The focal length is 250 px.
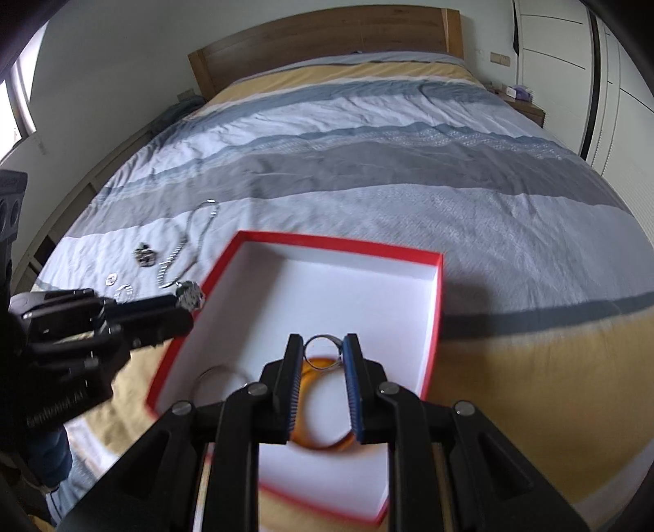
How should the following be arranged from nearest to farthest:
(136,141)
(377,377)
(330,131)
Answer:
1. (377,377)
2. (330,131)
3. (136,141)

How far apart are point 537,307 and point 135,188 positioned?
91.9 cm

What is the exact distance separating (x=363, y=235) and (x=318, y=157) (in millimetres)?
213

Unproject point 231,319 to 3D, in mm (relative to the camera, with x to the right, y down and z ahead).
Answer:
(-90, 43, 234)

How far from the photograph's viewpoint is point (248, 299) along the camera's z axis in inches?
9.67

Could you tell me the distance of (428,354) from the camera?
152mm

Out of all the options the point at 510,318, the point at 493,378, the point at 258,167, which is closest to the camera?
the point at 493,378

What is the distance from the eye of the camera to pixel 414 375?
0.564ft

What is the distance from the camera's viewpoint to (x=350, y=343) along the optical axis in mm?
107

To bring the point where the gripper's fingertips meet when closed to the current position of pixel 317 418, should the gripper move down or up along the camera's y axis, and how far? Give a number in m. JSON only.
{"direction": "down", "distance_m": 0.070}

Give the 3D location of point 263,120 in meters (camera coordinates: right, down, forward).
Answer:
(-0.183, -0.468, 0.642)

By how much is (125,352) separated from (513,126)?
31.59 inches

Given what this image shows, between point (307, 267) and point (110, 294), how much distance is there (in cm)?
33.6

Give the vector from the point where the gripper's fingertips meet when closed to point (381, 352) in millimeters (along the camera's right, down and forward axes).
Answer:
(45, 24, 60)

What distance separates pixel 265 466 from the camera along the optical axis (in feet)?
0.48

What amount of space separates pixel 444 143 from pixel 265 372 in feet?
1.50

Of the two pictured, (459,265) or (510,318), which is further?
(459,265)

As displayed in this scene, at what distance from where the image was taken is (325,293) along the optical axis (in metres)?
0.23

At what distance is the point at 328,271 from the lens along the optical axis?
0.25 m

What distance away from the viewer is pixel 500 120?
458mm

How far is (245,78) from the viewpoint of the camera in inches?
42.87

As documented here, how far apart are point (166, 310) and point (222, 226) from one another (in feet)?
0.75

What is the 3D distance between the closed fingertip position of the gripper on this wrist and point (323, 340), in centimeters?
7.4

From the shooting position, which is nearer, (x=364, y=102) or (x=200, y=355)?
(x=200, y=355)

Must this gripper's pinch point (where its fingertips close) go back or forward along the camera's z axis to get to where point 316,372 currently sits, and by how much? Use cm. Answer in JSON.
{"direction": "forward", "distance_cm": 5.9}

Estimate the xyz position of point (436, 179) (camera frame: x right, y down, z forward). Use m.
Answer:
(0.155, -0.132, 0.301)

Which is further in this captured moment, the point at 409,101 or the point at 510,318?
the point at 409,101
